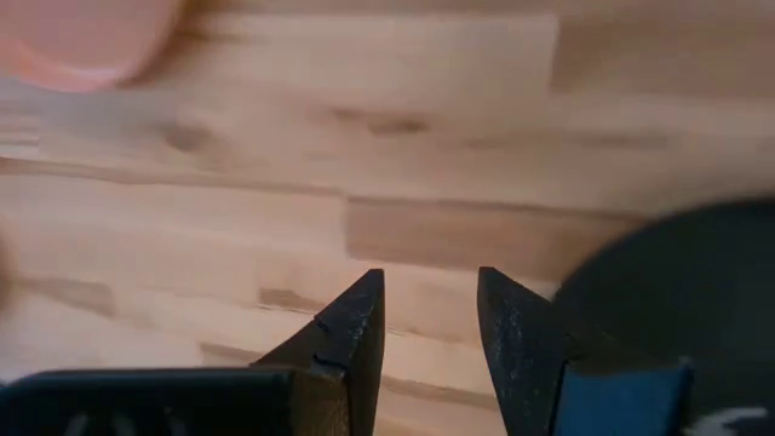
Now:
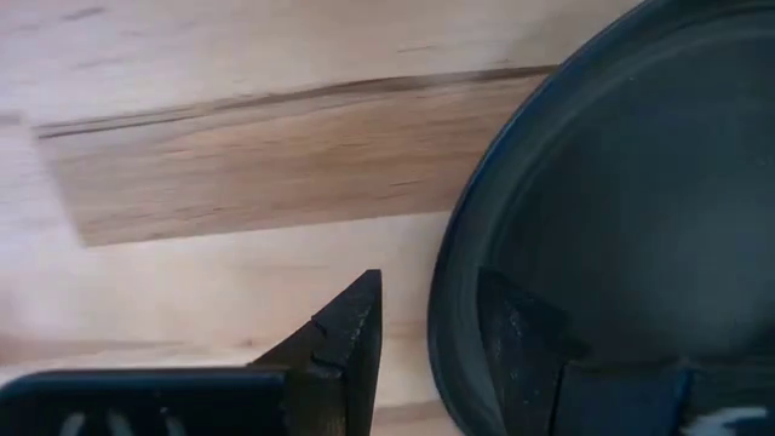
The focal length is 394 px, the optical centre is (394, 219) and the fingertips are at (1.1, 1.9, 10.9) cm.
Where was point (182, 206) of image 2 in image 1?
[397, 246]
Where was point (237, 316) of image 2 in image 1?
[412, 312]
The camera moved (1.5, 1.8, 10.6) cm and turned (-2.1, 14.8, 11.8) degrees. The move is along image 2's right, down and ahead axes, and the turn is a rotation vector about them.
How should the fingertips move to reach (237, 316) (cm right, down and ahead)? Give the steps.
In image 1: (412, 312)
Lens distortion: small
Corrected for the turn = (412, 312) rotated by (2.1, -14.8, -11.8) degrees = (328, 303)
Parallax in x = 328 − 237 = 91 px
Pixels from centre = 328 − 394 = -66 px
Depth = (focal length × move right − pixels from centre × move ahead) / parallax = (394 × 1.5 − (-66) × 10.6) / 91 = (591 − (-699.6)) / 91 = 1290.6 / 91 = 14.2 cm
Right of the camera = (x − centre x) × depth / focal length = (237 − 394) × 14.2 / 394 = -5.7 cm
Down from the camera = (y − centre y) × depth / focal length = (316 − 219) × 14.2 / 394 = 3.5 cm
Offset = (right, down, depth) − fingertips = (-5.7, 3.5, 14.2) − (1.1, 1.9, 10.9) = (-6.8, 1.6, 3.3) cm
Is that point where the fingertips would close? no
